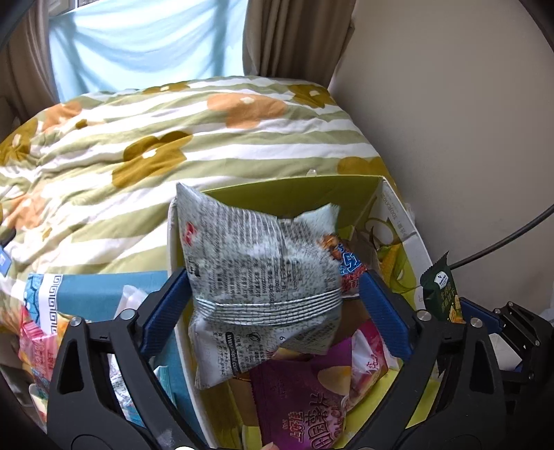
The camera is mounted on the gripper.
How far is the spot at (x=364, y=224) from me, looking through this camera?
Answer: I'd estimate 29.2 cm.
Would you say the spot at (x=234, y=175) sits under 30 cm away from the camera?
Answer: No
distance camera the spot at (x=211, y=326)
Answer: 9.6 cm, roughly.
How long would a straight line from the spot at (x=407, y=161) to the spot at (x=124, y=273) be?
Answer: Roughly 92.9 cm.
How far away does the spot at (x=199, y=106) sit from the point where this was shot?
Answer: I'd say 70.2 cm.
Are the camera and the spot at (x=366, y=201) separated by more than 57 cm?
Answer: No
